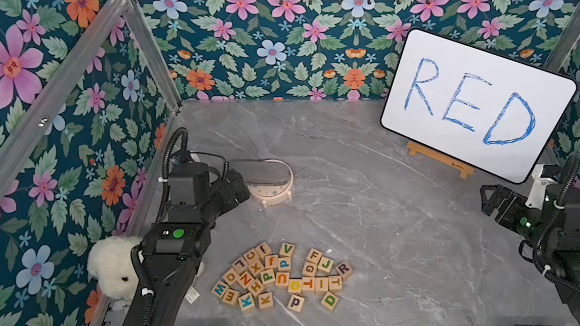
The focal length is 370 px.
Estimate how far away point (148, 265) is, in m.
0.511
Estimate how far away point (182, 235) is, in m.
0.545
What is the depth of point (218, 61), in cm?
114.2
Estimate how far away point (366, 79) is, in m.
1.194
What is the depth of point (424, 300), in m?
0.841
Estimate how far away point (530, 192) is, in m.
0.699
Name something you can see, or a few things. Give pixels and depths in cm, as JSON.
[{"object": "whiteboard with RED written", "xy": [496, 115], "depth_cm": 94.7}, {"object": "wooden block purple P", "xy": [295, 303], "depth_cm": 81.0}]
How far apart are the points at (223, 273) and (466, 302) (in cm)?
55.3
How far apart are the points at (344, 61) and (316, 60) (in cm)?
8.6
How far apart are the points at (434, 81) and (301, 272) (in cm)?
57.9
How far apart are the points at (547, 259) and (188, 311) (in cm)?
72.8
